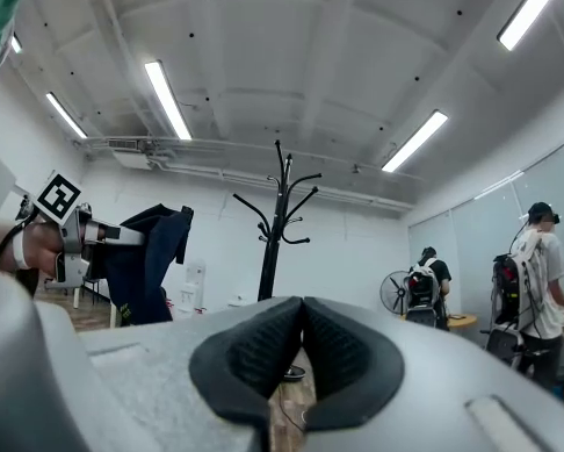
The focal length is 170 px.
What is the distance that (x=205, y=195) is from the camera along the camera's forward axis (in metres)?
3.47

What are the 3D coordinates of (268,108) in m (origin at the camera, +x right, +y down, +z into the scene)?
(-0.281, -2.064, 2.726)

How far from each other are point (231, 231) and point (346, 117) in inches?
116.60

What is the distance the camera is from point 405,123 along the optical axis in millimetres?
2308

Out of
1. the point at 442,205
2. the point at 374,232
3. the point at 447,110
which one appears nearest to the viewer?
the point at 447,110

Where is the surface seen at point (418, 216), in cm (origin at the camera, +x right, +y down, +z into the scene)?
(280.3, -14.3, 299.1)

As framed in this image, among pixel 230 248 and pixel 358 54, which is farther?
pixel 230 248

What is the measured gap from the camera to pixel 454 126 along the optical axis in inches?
72.51

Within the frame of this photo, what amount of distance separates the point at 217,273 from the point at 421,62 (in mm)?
4548

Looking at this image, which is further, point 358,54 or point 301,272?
point 301,272

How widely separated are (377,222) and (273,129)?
2.97 metres

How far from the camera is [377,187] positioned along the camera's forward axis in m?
3.51

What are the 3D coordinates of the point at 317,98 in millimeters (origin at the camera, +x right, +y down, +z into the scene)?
(532, -2062, 2367)

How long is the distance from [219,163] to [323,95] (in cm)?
236.5

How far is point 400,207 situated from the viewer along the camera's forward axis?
10.589 feet

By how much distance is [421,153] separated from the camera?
8.592 feet

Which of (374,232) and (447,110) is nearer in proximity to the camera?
(447,110)

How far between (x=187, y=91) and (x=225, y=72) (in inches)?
32.16

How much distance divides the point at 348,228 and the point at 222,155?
3063 mm

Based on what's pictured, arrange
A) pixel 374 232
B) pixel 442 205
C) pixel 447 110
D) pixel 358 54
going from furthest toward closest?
1. pixel 374 232
2. pixel 442 205
3. pixel 447 110
4. pixel 358 54

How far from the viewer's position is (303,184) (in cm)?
309.2

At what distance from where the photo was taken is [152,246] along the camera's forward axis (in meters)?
0.27

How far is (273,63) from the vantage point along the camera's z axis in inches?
75.38
